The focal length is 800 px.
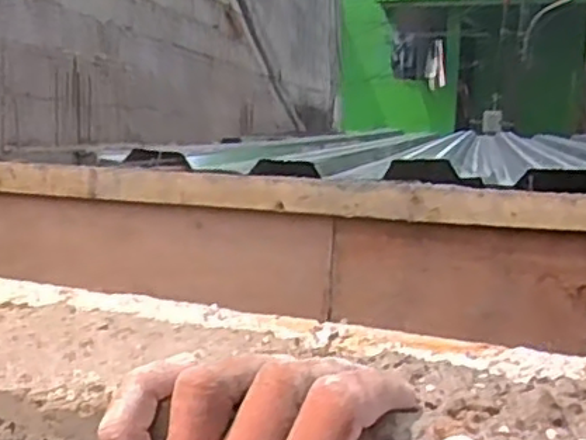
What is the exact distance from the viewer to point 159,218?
1356 mm

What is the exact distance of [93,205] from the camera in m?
1.38

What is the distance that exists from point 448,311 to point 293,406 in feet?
3.45

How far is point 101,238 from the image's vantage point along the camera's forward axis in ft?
4.52

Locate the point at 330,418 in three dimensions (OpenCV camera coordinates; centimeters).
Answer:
(1.2, 6.4, 25.7)

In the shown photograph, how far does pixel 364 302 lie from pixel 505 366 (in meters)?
0.94

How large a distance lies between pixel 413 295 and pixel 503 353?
36.34 inches

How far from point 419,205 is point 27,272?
0.70 meters

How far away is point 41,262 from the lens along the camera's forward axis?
4.628ft

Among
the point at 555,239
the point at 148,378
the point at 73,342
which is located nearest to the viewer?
the point at 148,378

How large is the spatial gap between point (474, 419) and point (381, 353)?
0.326ft

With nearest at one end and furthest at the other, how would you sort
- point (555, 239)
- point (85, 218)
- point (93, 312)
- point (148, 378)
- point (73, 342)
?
point (148, 378), point (73, 342), point (93, 312), point (555, 239), point (85, 218)

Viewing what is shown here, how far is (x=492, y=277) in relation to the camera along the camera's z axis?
125.4 cm

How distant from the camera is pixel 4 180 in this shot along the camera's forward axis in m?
1.40

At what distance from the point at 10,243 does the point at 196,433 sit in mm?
1251

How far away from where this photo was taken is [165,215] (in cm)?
135.4

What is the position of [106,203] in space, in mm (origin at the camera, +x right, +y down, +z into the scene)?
(-320, -28, 1371)

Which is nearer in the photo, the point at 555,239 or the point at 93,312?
the point at 93,312

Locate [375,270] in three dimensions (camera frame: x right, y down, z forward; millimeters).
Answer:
(135, 83, 1302)

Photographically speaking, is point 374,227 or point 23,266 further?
point 23,266

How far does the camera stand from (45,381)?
0.32 meters

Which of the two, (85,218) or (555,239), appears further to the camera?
(85,218)

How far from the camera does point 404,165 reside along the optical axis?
2.01 meters
